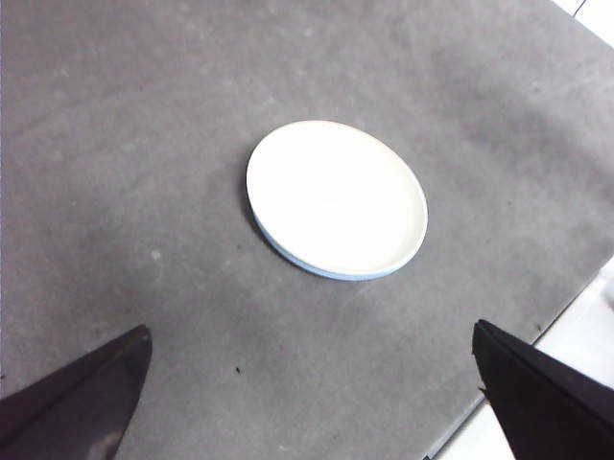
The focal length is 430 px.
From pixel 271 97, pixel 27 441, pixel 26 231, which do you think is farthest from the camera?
pixel 271 97

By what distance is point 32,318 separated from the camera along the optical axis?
0.369 m

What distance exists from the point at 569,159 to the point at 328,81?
36.5cm

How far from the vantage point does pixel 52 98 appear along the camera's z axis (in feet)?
1.614

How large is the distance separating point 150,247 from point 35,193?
12.6cm

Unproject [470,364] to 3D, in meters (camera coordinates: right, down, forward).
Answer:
(0.155, 0.133, 0.434)

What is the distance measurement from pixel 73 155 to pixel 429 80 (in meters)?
0.492

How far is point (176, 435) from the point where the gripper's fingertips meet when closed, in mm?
283

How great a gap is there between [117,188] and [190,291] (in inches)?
5.46

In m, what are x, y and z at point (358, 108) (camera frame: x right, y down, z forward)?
(0.060, -0.166, 0.594)

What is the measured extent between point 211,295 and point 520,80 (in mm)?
606

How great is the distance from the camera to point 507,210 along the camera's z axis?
21.85 inches

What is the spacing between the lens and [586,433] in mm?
78

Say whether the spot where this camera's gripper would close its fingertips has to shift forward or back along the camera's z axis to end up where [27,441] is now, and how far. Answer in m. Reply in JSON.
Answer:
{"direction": "back", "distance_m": 0.046}

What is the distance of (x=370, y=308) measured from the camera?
442 millimetres

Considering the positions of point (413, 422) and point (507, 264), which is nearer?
point (413, 422)

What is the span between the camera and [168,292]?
0.405 meters

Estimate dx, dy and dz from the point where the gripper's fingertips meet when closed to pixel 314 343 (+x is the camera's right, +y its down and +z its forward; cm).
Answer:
(-0.1, 7.7, 28.6)

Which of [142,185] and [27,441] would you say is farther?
[142,185]

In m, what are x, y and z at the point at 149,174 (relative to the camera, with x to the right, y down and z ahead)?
(-0.176, -0.060, 0.467)

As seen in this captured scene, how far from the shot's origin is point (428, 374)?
41.8cm

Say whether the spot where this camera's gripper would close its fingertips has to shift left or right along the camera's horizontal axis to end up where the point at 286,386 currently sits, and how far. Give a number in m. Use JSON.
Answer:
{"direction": "left", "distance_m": 0.025}

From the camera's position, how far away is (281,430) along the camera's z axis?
365mm

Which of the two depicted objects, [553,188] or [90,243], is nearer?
[90,243]

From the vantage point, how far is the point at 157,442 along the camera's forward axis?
34.2 centimetres

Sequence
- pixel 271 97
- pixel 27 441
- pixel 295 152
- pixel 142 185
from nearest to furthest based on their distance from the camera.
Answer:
pixel 27 441
pixel 142 185
pixel 295 152
pixel 271 97

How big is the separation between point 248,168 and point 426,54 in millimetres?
398
